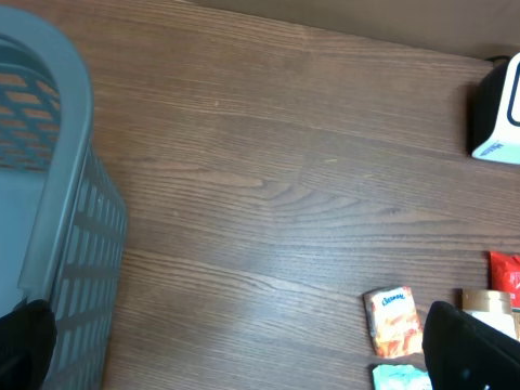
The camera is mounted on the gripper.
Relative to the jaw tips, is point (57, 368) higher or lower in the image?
lower

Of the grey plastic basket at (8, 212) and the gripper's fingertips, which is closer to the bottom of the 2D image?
the gripper's fingertips

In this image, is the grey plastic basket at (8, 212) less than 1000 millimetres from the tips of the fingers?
yes

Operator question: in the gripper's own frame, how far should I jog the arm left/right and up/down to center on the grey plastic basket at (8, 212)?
left: 276 millimetres / down: 133 millimetres

